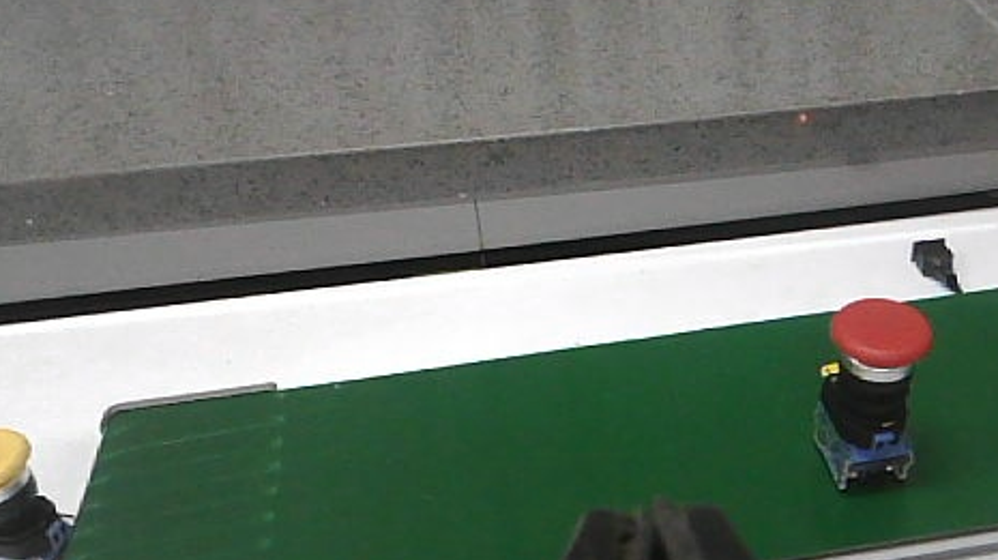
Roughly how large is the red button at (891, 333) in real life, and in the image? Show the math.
Real size ≈ 3.8 cm
Edge pixels: (831, 333), (932, 333)
Size in pixels = 932 − 831 = 101 px
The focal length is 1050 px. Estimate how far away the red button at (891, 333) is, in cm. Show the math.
Distance = focal length × real size ÷ size in pixels = 1050 × 3.8 ÷ 101 = 39.5 cm
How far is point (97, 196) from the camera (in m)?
0.616
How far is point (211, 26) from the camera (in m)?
0.776
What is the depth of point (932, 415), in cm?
46.6
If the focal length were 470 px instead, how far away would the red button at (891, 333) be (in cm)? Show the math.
Distance = focal length × real size ÷ size in pixels = 470 × 3.8 ÷ 101 = 17.7 cm
